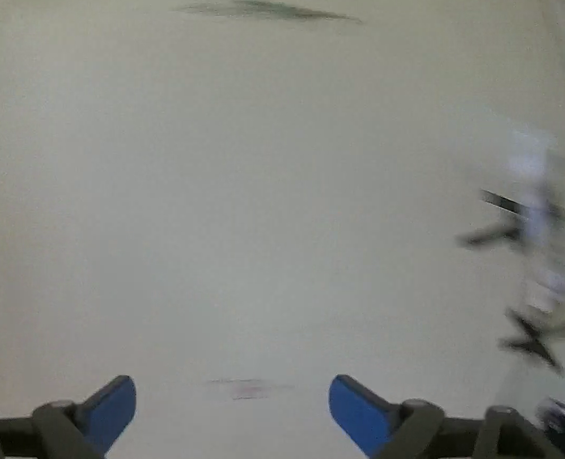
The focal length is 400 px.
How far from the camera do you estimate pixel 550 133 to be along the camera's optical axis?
56.7 cm

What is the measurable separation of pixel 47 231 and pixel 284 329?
0.302 m

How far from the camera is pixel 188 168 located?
441 mm

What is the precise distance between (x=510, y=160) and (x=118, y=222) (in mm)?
556

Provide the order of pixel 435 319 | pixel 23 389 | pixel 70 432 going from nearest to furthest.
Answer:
pixel 70 432 < pixel 23 389 < pixel 435 319

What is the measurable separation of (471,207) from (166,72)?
43.7 centimetres

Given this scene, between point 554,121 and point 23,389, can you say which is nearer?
point 23,389

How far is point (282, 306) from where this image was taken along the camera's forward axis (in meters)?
0.456

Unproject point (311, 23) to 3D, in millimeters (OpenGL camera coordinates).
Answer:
(44, 268, -468)

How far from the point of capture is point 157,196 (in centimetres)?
43.3

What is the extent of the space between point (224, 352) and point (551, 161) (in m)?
0.605

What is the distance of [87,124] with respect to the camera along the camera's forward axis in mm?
415

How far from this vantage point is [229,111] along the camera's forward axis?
1.471ft

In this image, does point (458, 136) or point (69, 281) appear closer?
point (69, 281)

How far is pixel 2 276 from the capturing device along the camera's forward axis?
0.384m

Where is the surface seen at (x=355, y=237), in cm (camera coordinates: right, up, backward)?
(8.9, -0.9, -48.2)

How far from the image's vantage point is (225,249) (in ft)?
1.463

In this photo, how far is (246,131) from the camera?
454 millimetres

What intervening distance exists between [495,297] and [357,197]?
26.4cm

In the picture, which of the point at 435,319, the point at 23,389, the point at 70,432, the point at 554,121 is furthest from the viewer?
the point at 554,121

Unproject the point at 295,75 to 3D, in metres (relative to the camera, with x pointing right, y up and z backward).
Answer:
(0.019, 0.190, -0.465)

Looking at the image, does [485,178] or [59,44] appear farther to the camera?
[485,178]

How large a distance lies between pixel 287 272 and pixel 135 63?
306 mm
